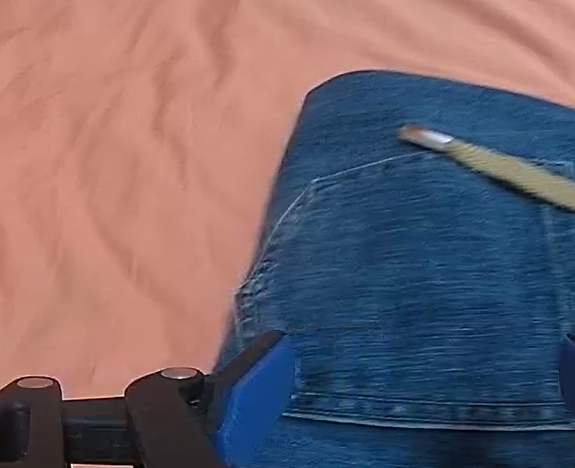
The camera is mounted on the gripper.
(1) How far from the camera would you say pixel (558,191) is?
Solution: Approximately 233mm.
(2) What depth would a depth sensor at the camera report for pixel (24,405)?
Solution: That's 93mm.
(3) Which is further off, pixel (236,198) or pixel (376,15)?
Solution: pixel (376,15)
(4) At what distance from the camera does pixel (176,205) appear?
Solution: 304mm, roughly.
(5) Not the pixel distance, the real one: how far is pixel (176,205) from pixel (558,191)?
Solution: The distance is about 169mm.
